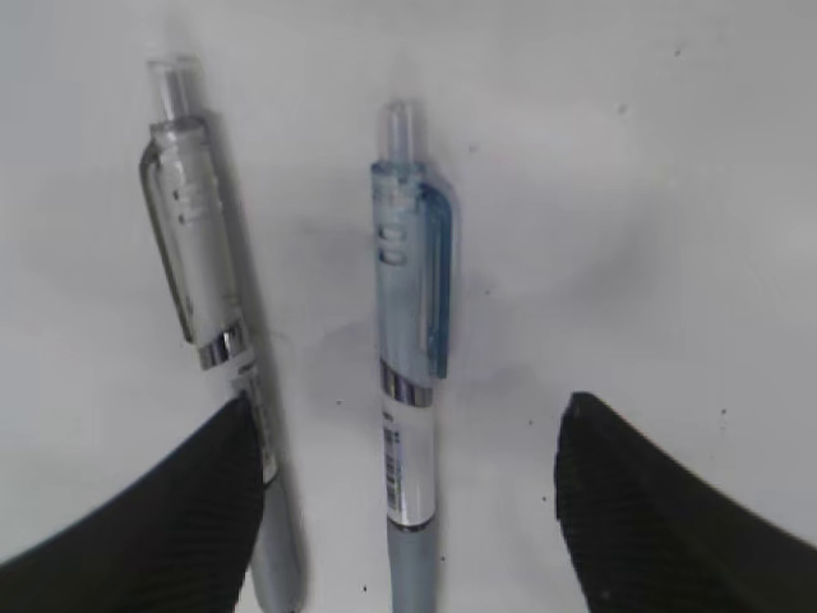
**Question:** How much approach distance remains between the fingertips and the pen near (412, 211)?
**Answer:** Roughly 1.7 cm ahead of the tips.

